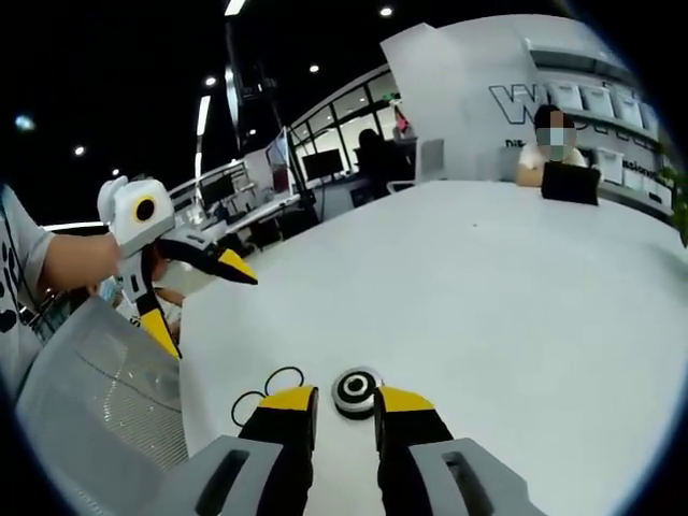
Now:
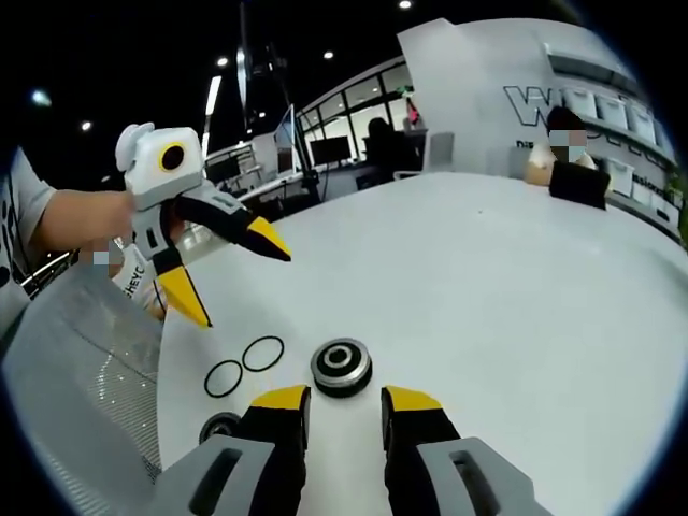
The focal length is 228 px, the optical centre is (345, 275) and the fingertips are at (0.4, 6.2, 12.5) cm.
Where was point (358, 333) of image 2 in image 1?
[366, 357]
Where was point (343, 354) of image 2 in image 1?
[360, 382]
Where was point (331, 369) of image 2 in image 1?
[350, 396]
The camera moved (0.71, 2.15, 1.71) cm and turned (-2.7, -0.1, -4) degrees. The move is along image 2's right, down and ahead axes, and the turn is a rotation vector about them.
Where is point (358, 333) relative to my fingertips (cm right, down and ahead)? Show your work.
Match in image 1: (366, 357)
Lens distortion: too large to triangulate
Depth by eye ≈ 19.4 cm
Right of the camera ≈ 1.1 cm
Down from the camera ≈ 5.1 cm
Offset = (right, down, depth) - fingertips = (1.1, 5.1, 19.4) - (0.4, 6.2, 12.5) = (0.7, -1.1, 6.9) cm
If I closed now, would that point be between the fingertips? no
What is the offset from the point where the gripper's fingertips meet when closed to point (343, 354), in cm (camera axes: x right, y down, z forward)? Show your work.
Match in image 1: (360, 382)
Lens distortion: too large to triangulate
Depth by eye ≈ 15.0 cm
Right of the camera ≈ -0.2 cm
Down from the camera ≈ 5.4 cm
Offset = (right, down, depth) - fingertips = (-0.2, 5.4, 15.0) - (0.4, 6.2, 12.5) = (-0.6, -0.8, 2.5) cm
If I closed now, would that point be between the fingertips? no
